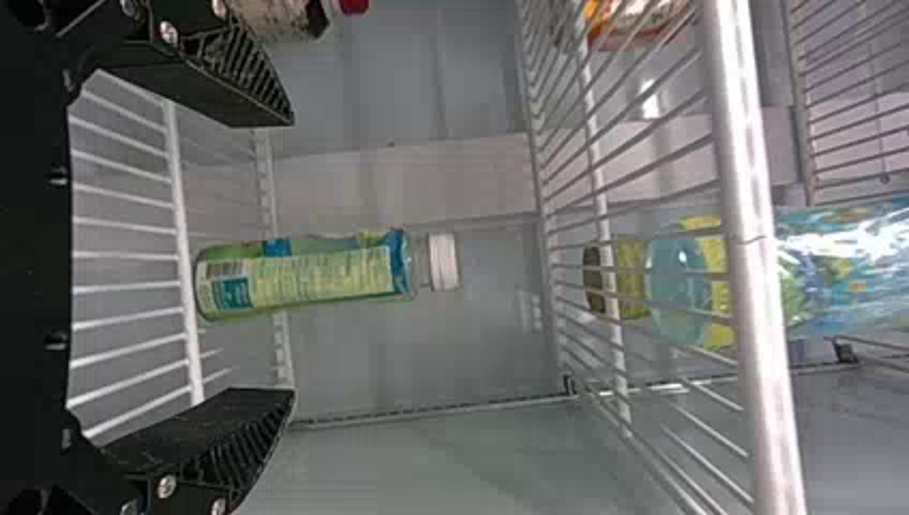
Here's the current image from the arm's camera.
<question>I need the width of the bottle located at (309,277). Round it. Tell me briefly.</question>
<answer>It's about 5 centimetres across.</answer>
<question>I'd like the real length of the bottle located at (309,277), please. Round it. Tell me briefly.</question>
<answer>Maybe 18 centimetres.</answer>
